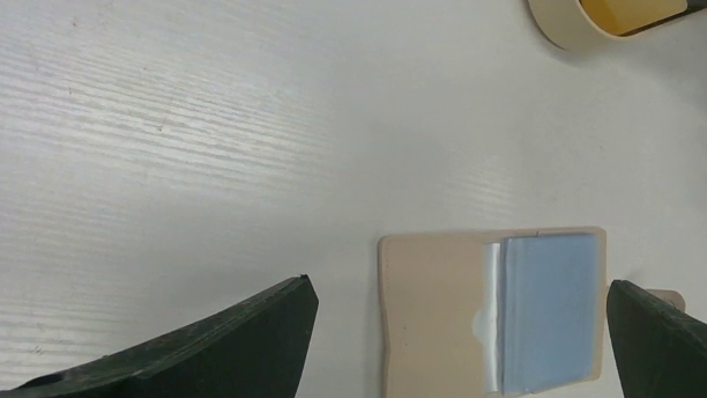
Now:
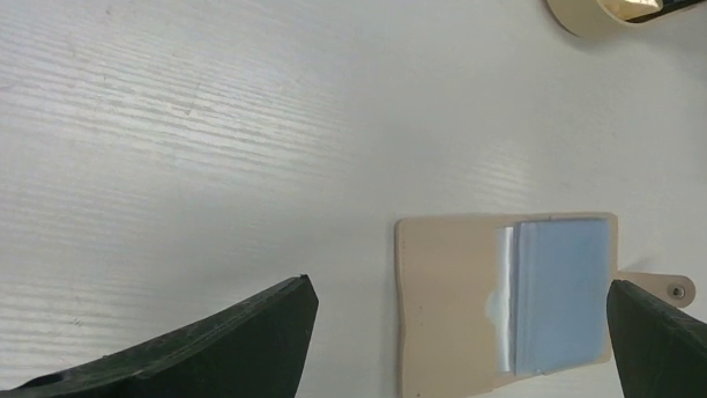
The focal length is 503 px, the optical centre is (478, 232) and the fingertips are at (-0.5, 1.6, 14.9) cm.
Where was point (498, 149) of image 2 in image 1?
[484, 164]
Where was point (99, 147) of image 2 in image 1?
[64, 165]
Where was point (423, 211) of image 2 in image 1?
[407, 227]
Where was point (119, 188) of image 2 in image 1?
[85, 207]
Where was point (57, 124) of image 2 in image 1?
[17, 141]
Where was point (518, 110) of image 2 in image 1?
[504, 124]
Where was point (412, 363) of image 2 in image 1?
[397, 386]
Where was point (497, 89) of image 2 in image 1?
[483, 103]
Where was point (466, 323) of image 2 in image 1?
[452, 342]
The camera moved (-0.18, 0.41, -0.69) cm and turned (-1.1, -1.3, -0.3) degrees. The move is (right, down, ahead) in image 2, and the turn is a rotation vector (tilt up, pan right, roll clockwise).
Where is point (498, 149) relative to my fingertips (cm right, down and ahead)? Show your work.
Match in image 1: (484, 164)
Lens distortion: small
Corrected for the turn = (484, 164) rotated by (1.1, 1.3, 0.3) degrees = (496, 154)
Disparity in y = 154 - 149 = 5 px, too small to triangulate
Depth by eye ≈ 29.7 cm
Right of the camera = (x - centre x) · depth / focal length = (498 - 478) · 29.7 / 503 = 1.2 cm
Down from the camera = (y - centre y) · depth / focal length = (149 - 232) · 29.7 / 503 = -4.9 cm
From the fingertips = (right, down, depth) - fingertips = (1.2, -4.9, 29.7) - (-0.5, 1.6, 14.9) = (1.7, -6.5, 14.8) cm
Would closing now pinch that exact spot? no
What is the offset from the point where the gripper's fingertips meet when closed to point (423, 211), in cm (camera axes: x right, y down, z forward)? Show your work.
Match in image 1: (407, 227)
Lens distortion: small
Corrected for the turn = (407, 227) rotated by (1.1, 1.3, 0.3) degrees = (419, 217)
Disparity in y = 217 - 211 = 6 px, too small to triangulate
Depth by eye ≈ 27.7 cm
Right of the camera = (x - centre x) · depth / focal length = (423 - 478) · 27.7 / 503 = -3.0 cm
Down from the camera = (y - centre y) · depth / focal length = (211 - 232) · 27.7 / 503 = -1.2 cm
From the fingertips = (right, down, depth) - fingertips = (-3.0, -1.2, 27.7) - (-0.5, 1.6, 14.9) = (-2.5, -2.8, 12.8) cm
Would closing now pinch that exact spot? no
